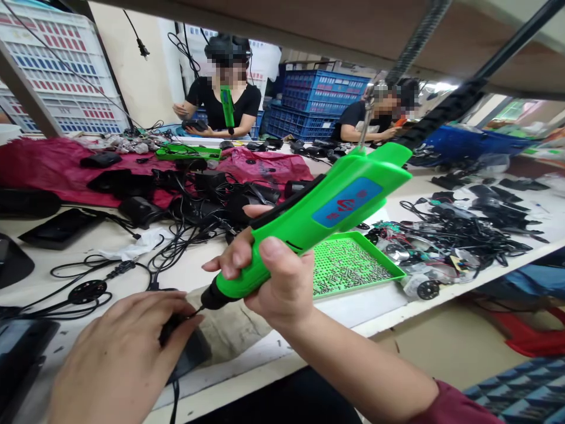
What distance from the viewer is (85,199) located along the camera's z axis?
0.402 m

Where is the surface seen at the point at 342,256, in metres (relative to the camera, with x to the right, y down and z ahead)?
(0.130, 0.129, 0.422)

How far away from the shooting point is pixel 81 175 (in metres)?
0.479

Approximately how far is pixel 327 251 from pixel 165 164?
0.697 m

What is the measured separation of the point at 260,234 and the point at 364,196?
2.81 inches

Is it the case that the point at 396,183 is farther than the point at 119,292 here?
No

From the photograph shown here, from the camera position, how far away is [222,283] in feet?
0.465

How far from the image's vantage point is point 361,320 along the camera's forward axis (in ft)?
1.025

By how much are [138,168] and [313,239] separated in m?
0.743

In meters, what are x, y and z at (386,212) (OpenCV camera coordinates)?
(0.348, 0.001, 0.676)

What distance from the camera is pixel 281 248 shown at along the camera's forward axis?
0.375 ft

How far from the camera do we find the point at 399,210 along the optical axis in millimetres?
696

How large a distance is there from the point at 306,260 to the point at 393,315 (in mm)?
306

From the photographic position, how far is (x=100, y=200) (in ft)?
1.356

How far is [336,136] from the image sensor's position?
1.579m

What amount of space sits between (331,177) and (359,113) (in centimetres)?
163.6

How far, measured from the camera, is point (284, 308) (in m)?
0.129

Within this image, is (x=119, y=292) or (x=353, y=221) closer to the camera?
(x=353, y=221)

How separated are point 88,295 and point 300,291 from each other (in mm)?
344

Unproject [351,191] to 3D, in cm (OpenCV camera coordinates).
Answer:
(3.6, -1.4, 10.3)
